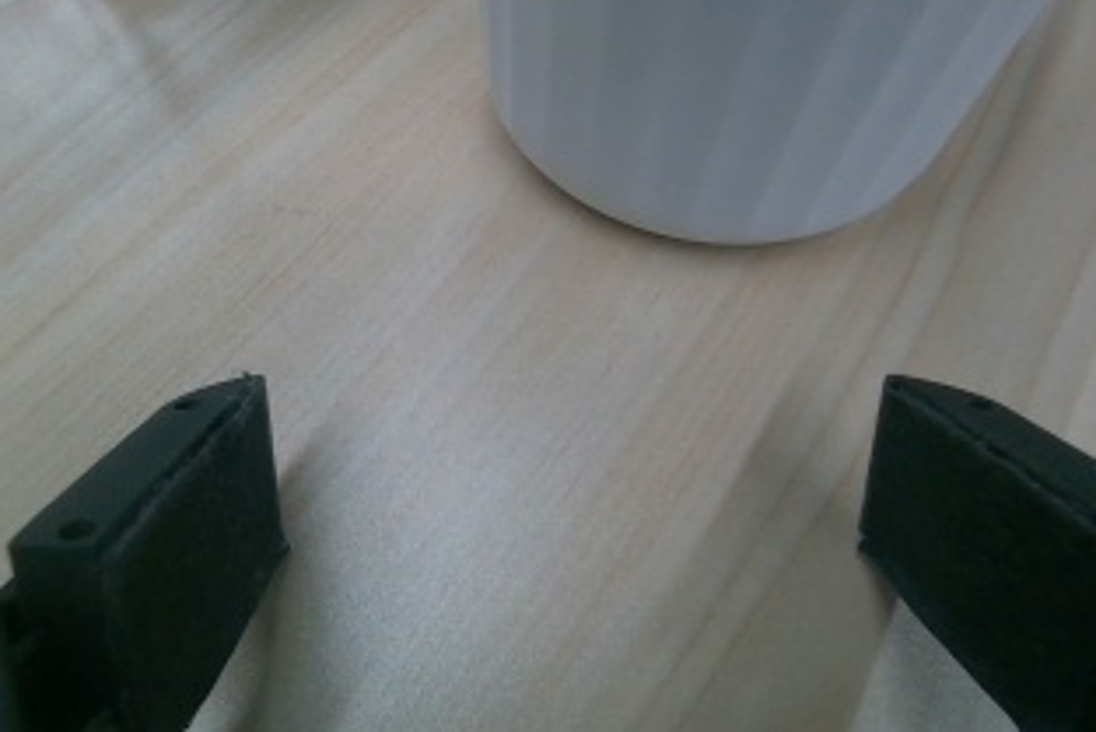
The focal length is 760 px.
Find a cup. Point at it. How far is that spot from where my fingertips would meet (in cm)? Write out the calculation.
Where the fingertips would meet: pixel (562, 422), depth ≈ 11.4 cm
Cup: pixel (737, 89), depth ≈ 9.6 cm
Forward = object depth - fingertip depth = 9.6 - 11.4 = -1.8 cm
Right of the fingertips ≈ 2.1 cm
Down from the fingertips ≈ -4.3 cm
Total distance = sqrt(forward^2 + right^2 + down^2) = sqrt((-1.8)^2 + 2.1^2 + (-4.3)^2) = 5.1 cm
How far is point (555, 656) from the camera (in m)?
0.096
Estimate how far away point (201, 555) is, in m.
0.071
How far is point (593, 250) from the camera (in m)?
0.126
